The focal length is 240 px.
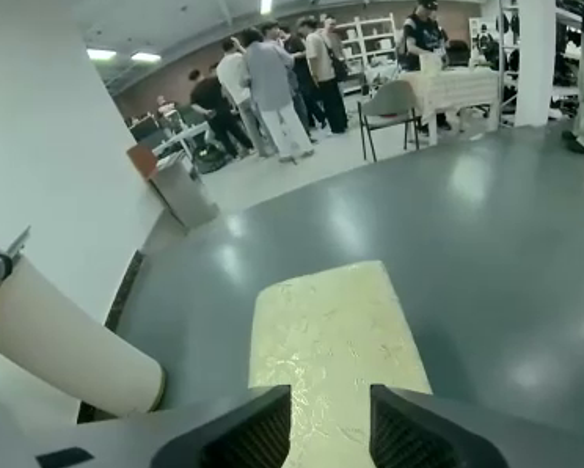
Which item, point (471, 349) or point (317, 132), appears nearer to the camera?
point (471, 349)

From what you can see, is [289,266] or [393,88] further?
[393,88]

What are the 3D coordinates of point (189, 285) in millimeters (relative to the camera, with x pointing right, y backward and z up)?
(-585, -1305, -272)

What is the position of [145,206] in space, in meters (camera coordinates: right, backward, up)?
(-1.382, -2.171, 0.294)

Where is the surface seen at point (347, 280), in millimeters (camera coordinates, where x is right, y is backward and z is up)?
(93, -389, -77)

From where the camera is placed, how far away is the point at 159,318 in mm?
1179

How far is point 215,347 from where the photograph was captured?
88.6 cm

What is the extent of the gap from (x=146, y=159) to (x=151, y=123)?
2761 millimetres

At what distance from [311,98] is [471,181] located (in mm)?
3002

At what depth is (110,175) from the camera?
6.064 feet

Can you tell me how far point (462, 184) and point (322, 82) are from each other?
9.493ft

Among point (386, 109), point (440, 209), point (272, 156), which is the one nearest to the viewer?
point (440, 209)

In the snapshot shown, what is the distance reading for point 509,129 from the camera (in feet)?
5.194

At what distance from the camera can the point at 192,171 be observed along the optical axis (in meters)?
2.463

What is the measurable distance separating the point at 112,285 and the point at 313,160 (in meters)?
2.476

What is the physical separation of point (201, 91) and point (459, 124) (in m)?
3.848

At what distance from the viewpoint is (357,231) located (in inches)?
44.94

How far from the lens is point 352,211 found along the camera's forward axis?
1.298m

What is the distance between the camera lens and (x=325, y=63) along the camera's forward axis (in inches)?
122.00

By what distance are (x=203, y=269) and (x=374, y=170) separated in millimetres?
1280

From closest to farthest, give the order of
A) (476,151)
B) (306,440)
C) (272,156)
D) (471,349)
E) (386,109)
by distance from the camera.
(306,440), (471,349), (476,151), (386,109), (272,156)

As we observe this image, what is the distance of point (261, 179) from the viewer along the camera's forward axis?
10.198 ft

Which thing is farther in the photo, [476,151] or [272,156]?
[272,156]
